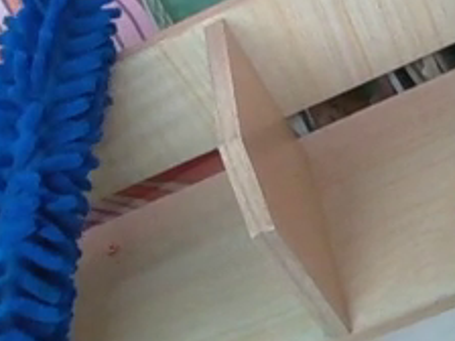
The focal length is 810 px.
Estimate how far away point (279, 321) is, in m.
0.410
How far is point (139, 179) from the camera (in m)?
0.496
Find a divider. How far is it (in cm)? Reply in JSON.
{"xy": [265, 159], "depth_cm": 37.8}
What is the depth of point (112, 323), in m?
0.461
